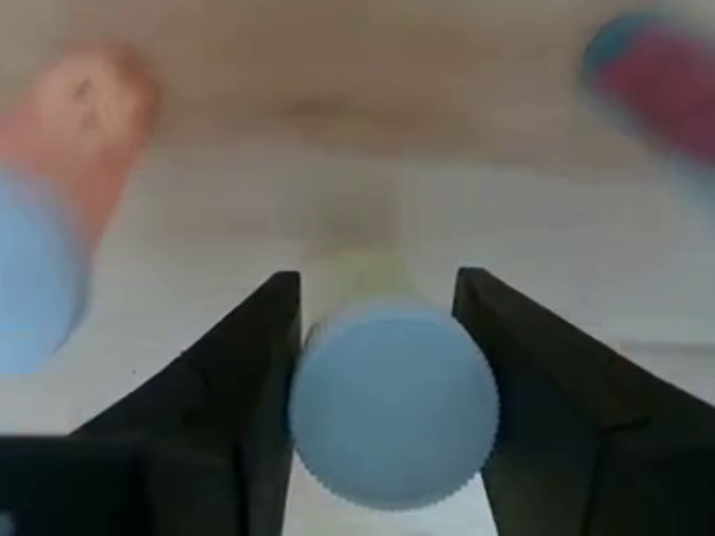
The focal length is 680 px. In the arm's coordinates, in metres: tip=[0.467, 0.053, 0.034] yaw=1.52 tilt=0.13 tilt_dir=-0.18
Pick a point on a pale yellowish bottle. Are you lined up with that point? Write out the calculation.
Pale yellowish bottle: pixel (395, 401)
Spot straight below the gripper: (370, 301)
Offset right in the image ≈ 0.001 m
Offset up in the image ≈ 0.008 m (as if seen from straight overhead; perspective puts the point's pixel below the landing spot)
Image right, in the arm's axes = (cos(yaw), sin(yaw)) = (cos(1.52), sin(1.52)) = (0.051, 0.999)
Image up, in the arm's axes = (-sin(yaw), cos(yaw)) = (-0.999, 0.051)
Move = offset right × image right + offset up × image up = 0.001 × (0.051, 0.999) + 0.008 × (-0.999, 0.051) = (-0.008, 0.001) m
Target = tip + move = (0.467, 0.053) + (-0.008, 0.001) = (0.459, 0.054) m
Length of the move = √((-0.008)² + 0.001²) = 0.008 m
Lined up (within 0.02 m)? 0.008 < 0.02, so yes
